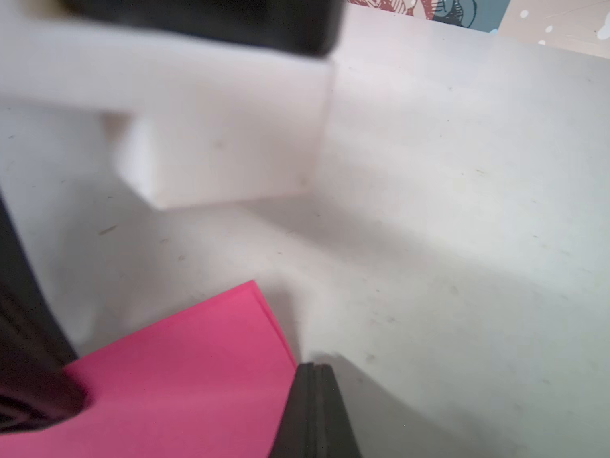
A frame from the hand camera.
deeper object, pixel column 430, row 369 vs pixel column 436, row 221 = Pixel column 436, row 221.
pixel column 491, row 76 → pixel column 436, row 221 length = 0.21 metres.
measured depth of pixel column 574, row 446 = 0.09 metres.
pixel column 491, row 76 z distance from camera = 0.26 metres.
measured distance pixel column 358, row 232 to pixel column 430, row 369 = 0.06 metres.
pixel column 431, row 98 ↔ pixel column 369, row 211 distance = 0.14 metres.
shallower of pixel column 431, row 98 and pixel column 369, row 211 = Pixel column 369, row 211.
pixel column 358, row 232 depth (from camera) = 0.14 metres.
